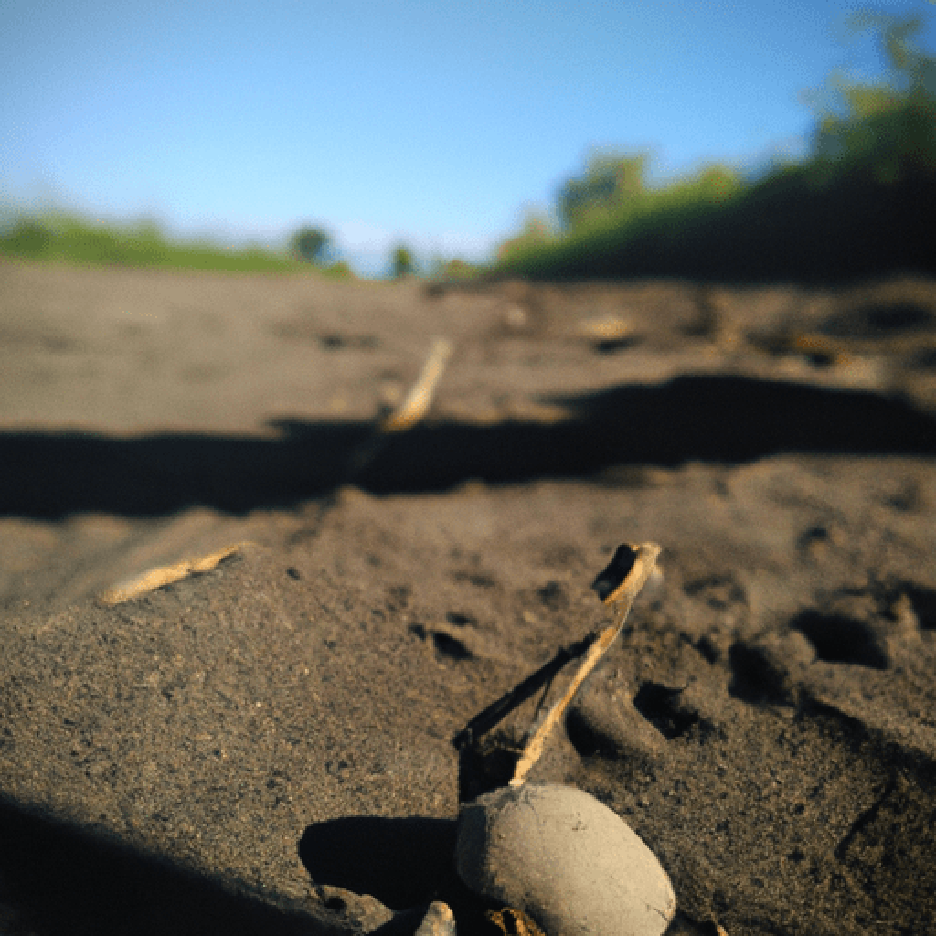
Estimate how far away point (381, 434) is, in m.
0.570
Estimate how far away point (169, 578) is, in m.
0.277
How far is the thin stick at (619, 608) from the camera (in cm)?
28.4
